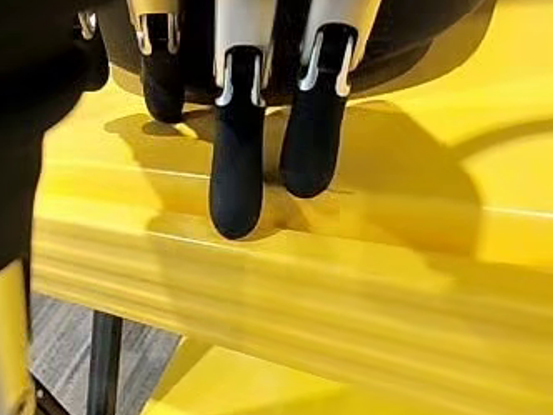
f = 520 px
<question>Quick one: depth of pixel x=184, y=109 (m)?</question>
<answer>0.151 meters or so.</answer>
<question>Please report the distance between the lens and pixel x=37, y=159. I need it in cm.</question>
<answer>Roughly 5.7 centimeters from the viewpoint.</answer>
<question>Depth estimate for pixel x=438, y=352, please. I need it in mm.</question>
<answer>It's roughly 102 millimeters from the lens.</answer>
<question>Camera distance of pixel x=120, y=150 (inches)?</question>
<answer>It's 5.9 inches away.</answer>
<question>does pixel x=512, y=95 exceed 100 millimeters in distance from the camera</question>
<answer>Yes</answer>
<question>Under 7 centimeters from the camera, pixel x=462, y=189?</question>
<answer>No</answer>
